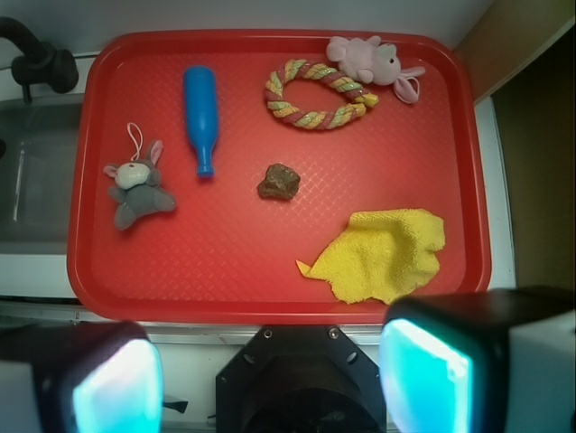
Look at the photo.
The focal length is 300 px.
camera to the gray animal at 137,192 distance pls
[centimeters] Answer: The gray animal at 137,192 sits about 26.4 cm away.
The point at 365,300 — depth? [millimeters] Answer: I'd say 292 mm.
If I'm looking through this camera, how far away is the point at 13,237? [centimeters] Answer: 31.5 cm, roughly.
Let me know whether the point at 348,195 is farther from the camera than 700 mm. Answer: no
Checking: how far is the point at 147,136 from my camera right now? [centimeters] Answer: Its depth is about 30.3 cm.
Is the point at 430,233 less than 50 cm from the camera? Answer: yes
